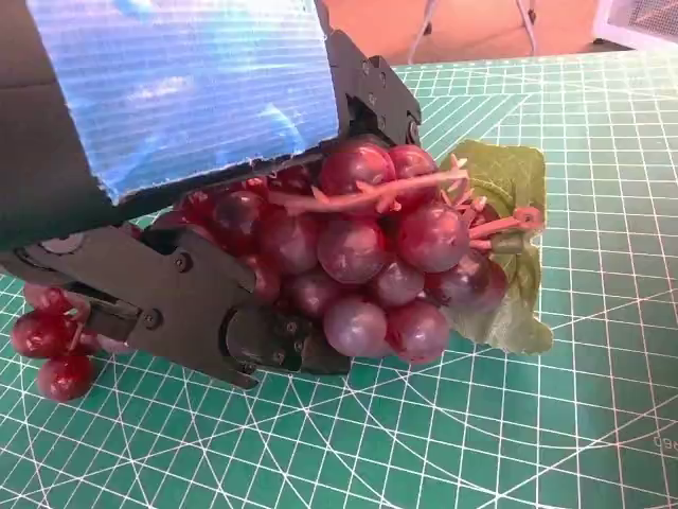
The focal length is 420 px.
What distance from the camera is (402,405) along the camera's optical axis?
12.3 centimetres

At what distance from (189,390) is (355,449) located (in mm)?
62

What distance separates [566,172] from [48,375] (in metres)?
0.213

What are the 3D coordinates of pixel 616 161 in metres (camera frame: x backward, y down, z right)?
(-0.167, -0.039, 0.113)

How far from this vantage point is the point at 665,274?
0.131 meters

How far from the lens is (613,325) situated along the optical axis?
0.124 meters

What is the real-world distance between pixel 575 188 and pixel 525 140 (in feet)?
0.122

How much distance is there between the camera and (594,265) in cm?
13.8

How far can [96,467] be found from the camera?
132 millimetres

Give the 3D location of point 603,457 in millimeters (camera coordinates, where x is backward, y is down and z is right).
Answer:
(-103, 50, 67)

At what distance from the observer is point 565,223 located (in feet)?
0.499

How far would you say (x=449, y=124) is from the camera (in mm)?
209

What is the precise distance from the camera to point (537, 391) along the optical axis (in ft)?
0.382

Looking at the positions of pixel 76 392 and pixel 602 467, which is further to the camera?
pixel 76 392

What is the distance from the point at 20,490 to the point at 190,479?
0.059m

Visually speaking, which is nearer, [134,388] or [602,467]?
[602,467]
